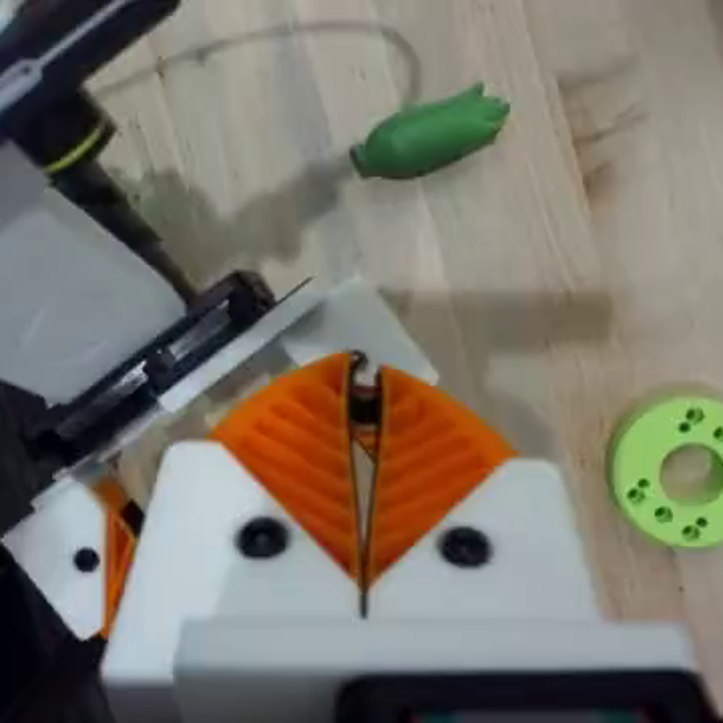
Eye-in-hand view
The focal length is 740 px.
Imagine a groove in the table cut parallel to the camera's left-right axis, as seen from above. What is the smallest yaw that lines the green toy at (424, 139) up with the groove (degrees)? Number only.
25
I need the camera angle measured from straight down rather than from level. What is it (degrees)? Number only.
6
